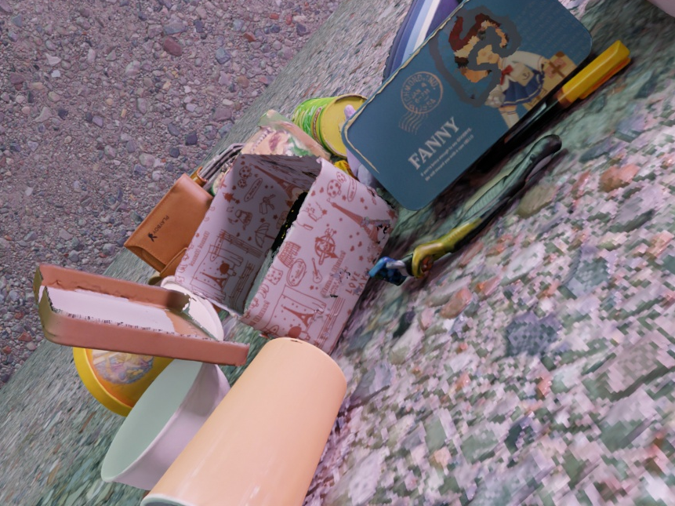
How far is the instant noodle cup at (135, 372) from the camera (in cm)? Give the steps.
Edges: (90, 393), (206, 299)
Real span: about 15.6 cm
Span in the image = sqrt((206 - 90)^2 + (393 - 299)^2) = 149 px
Focal length: about 720 px
Distance from the camera = focal length * real span / span in the image = 720 * 15.6 / 149 = 75.4 cm
